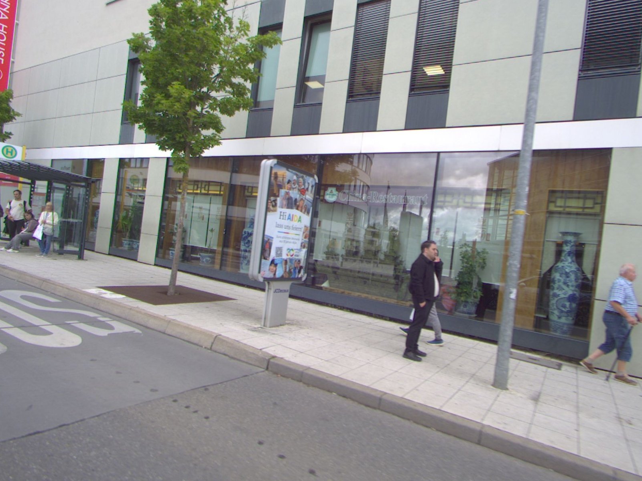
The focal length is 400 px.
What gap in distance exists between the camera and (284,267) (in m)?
6.52

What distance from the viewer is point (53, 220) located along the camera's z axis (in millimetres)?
11820

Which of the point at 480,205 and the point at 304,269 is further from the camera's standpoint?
the point at 480,205

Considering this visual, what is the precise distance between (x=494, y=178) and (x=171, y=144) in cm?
657

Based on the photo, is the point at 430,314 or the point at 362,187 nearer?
the point at 430,314

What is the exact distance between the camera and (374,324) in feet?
25.6

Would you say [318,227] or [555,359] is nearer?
[555,359]

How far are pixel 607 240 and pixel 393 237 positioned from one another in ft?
13.4

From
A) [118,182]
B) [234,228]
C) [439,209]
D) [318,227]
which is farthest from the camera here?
[118,182]

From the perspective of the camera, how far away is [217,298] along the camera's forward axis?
8.63 meters

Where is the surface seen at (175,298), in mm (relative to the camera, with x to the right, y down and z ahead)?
(-2865, 1110, 7981)

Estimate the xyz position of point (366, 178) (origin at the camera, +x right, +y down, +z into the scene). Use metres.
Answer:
(1.06, -1.39, 9.24)

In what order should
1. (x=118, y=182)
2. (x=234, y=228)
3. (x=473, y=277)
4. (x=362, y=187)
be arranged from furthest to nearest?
(x=118, y=182), (x=234, y=228), (x=362, y=187), (x=473, y=277)

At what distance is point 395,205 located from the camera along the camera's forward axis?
871 centimetres

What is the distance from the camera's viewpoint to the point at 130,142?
1430 cm

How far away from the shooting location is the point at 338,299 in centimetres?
908

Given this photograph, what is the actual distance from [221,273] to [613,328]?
9.12m

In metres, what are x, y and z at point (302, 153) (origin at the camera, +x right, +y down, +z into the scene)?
(-0.45, -2.09, 10.03)

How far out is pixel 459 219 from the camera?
8.22 m

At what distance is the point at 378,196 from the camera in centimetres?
899

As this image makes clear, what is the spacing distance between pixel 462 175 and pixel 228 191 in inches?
260

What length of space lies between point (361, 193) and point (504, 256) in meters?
3.41

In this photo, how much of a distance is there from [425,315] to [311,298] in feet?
14.4
